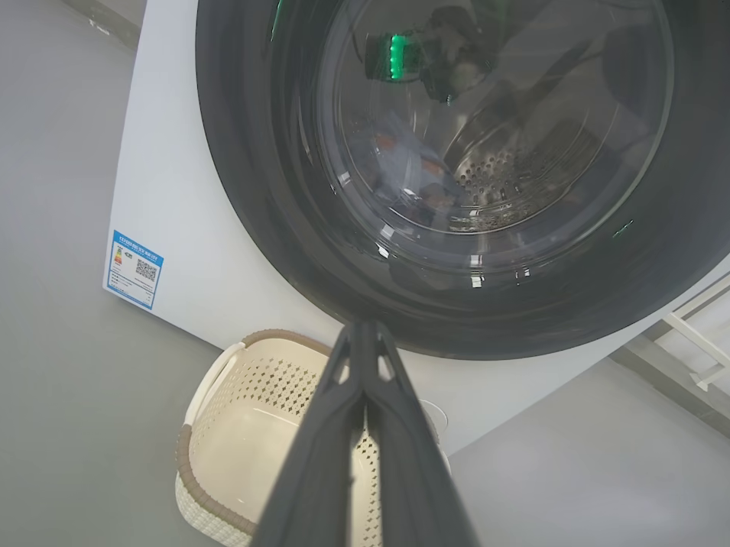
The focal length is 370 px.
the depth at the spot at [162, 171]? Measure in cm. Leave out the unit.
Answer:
41.9
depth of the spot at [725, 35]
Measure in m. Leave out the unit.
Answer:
0.245
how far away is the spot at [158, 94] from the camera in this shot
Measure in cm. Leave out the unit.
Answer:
37.4
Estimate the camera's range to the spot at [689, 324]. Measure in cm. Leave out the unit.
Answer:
142.4
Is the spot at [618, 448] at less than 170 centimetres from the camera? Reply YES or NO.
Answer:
YES
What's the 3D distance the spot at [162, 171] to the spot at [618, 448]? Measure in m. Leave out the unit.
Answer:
1.258
